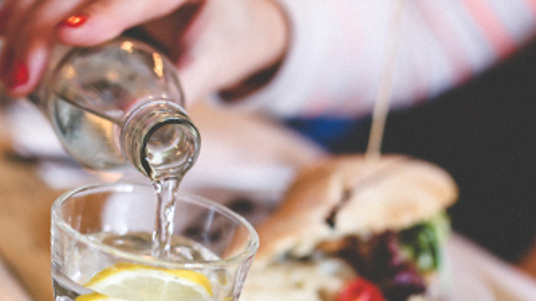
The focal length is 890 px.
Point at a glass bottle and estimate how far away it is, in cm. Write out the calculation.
Location: (119, 108)
Endpoints: (52, 66), (197, 155)
Size in pixels = sqrt((197 - 52)**2 + (155 - 66)**2) = 170 px
Real size ~ 7.2 cm
Depth = focal length * real size / size in pixels = 890 * 7.2 / 170 = 37.7 cm
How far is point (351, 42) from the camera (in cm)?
69.7
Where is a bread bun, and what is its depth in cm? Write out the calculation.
Location: (353, 202)
Endpoints: (258, 229), (449, 176)
Size in pixels = sqrt((449 - 258)**2 + (229 - 176)**2) = 198 px
Real size ~ 12.0 cm
Depth = focal length * real size / size in pixels = 890 * 12.0 / 198 = 53.9 cm
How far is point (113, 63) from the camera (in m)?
0.381
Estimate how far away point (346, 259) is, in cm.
53.3
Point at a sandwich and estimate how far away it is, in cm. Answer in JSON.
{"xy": [353, 243], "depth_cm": 54.2}
